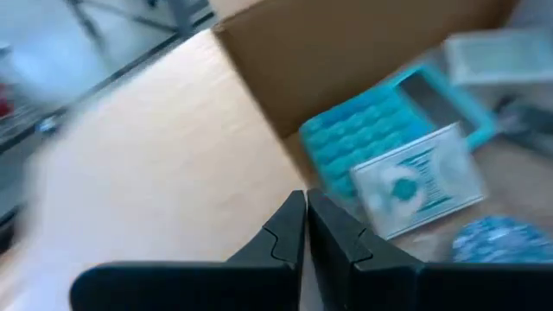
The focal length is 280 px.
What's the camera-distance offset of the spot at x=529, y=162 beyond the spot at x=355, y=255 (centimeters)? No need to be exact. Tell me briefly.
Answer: About 19 centimetres further away.
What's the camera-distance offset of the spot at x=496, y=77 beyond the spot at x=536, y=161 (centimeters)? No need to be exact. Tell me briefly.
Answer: About 5 centimetres further away.
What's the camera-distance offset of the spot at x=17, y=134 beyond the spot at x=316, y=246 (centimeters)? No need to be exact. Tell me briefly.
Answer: About 128 centimetres further away.
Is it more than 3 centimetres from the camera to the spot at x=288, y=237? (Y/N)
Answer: Y.
